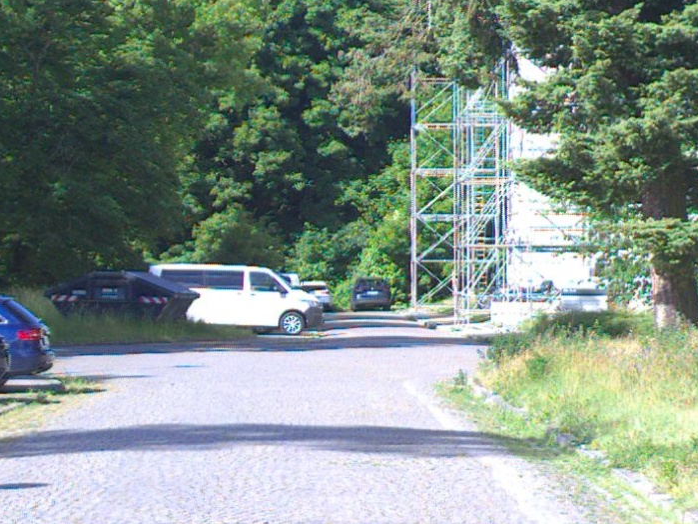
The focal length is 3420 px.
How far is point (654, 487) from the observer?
1016 inches

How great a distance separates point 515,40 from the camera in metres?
57.2

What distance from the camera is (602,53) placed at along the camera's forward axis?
2217 inches

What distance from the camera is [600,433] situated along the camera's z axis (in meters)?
32.7

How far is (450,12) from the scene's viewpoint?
2381 inches

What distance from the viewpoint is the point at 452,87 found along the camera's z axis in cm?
5928

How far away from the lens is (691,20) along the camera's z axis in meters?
58.0

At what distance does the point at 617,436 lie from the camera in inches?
1227

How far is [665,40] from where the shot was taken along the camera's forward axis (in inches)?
2183
